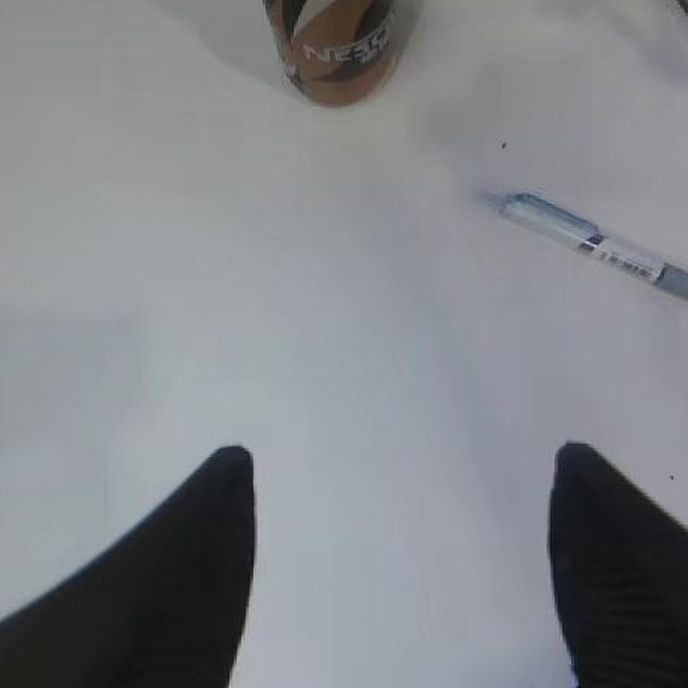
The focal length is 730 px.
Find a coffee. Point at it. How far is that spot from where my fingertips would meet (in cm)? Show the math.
Where the fingertips would meet: at (403, 498), depth: about 12.0 cm
Coffee: at (332, 27), depth: about 29.8 cm
Ahead = object depth - fingertip depth = 29.8 - 12.0 = 17.8 cm
Right of the fingertips: about -2.6 cm
Down from the fingertips: about -14.3 cm
Straight-line distance = sqrt(ahead^2 + right^2 + down^2) = sqrt(17.8^2 + (-2.6)^2 + (-14.3)^2) = 23.0 cm
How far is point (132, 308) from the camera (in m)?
0.364
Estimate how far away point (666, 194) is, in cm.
37.2
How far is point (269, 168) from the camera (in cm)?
37.3
